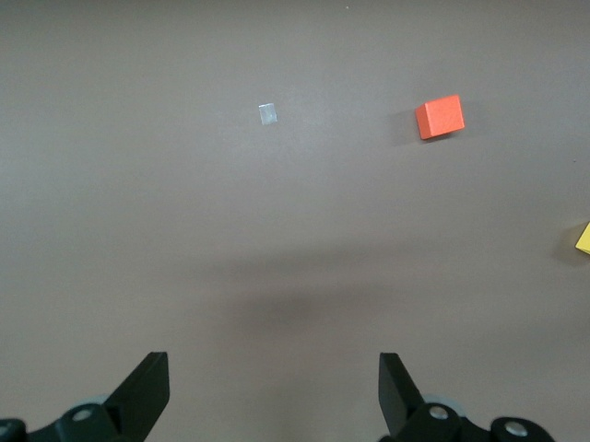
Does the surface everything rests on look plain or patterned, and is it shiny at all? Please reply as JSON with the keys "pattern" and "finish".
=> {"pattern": "plain", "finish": "slightly shiny"}
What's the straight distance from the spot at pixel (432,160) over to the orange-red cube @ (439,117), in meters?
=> approx. 0.073 m
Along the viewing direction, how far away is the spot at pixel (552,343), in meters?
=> approx. 0.600 m
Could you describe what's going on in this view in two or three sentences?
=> Two black gripper fingers reach in from the bottom of the view over a mostly bare, grey-brown surface. An orange-red block sits toward the upper right, and part of something yellow shows at the right edge. A small, pale square patch lies on the surface near the upper middle.
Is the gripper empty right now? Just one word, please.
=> Yes
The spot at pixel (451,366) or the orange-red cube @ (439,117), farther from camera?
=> the spot at pixel (451,366)
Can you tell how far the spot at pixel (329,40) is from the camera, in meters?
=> approx. 0.540 m
